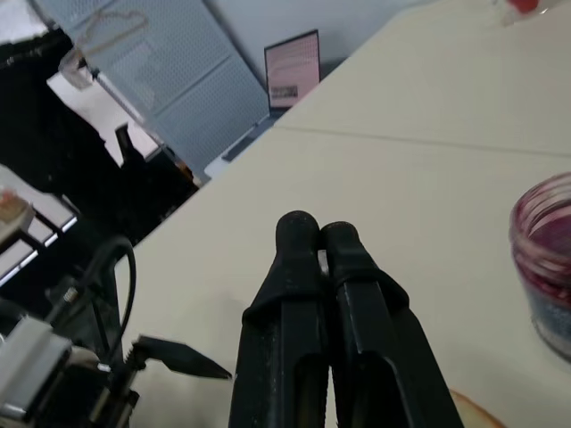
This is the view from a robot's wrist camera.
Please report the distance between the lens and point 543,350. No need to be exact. 7 inches.
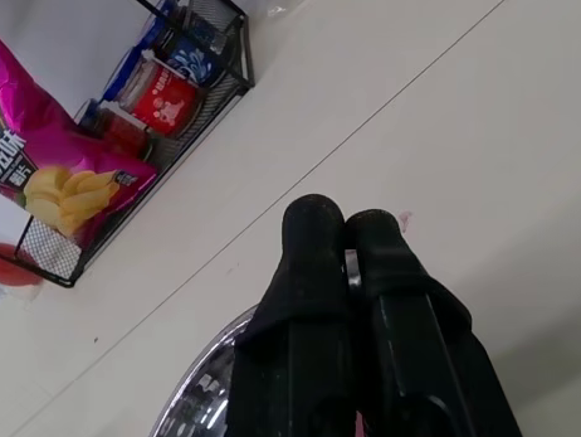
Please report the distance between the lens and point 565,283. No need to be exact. 5 inches.
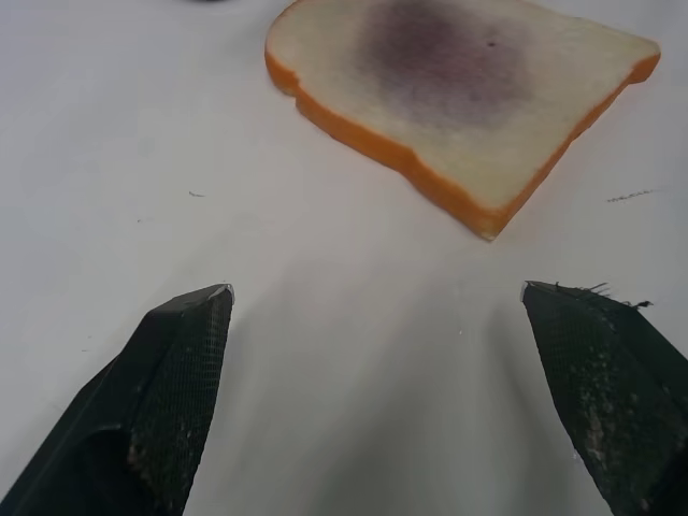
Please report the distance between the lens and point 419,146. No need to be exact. 5 inches.
